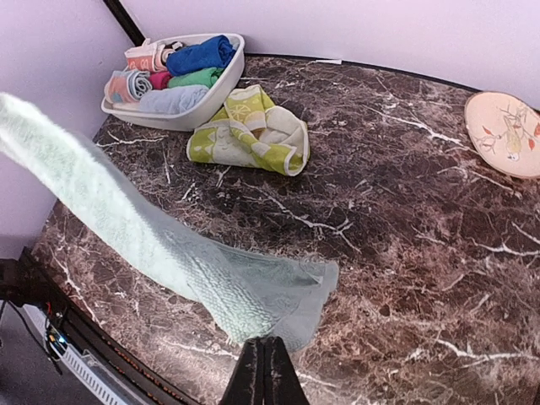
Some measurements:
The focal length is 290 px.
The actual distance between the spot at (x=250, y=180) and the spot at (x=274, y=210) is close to eight centimetres.
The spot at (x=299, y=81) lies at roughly fifty-eight centimetres from the camera.
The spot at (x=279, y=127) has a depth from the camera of fifty-two centimetres.
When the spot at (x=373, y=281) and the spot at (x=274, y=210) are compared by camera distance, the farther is the spot at (x=274, y=210).
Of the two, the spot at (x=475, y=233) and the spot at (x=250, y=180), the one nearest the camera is the spot at (x=475, y=233).
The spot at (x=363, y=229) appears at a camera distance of forty-one centimetres.
